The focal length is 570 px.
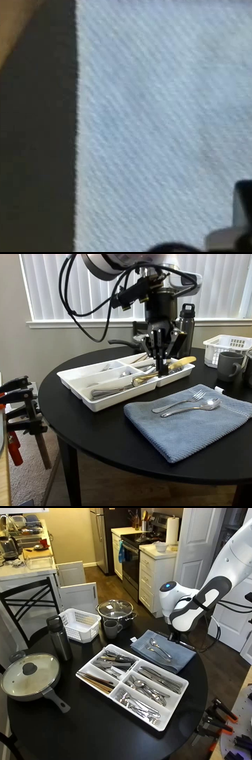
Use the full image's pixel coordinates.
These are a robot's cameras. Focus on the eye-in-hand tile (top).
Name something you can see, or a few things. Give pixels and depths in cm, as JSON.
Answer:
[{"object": "blue folded towel", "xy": [174, 83], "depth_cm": 30.5}]

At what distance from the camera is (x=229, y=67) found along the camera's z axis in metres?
0.292

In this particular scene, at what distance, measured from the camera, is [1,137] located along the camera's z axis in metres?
0.363

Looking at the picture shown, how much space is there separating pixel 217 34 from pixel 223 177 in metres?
0.075

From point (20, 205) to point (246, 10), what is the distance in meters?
0.183

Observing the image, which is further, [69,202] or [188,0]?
[69,202]

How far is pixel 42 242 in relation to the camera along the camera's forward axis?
14.04 inches

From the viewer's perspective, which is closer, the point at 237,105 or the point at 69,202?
the point at 237,105

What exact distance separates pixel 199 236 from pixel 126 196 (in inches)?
1.88

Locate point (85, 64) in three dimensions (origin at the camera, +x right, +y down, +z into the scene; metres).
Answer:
(-0.022, -0.034, 0.323)

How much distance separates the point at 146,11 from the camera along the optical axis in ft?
1.005

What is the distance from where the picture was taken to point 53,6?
1.102 feet

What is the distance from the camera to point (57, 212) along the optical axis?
1.148 ft

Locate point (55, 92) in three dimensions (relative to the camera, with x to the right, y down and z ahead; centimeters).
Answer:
(-4.1, -1.9, 34.2)

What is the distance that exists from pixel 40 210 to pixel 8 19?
95.5 cm

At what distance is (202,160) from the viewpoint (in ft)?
0.999

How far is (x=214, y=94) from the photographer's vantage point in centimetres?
29.7

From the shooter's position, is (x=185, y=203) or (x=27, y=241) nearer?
(x=185, y=203)
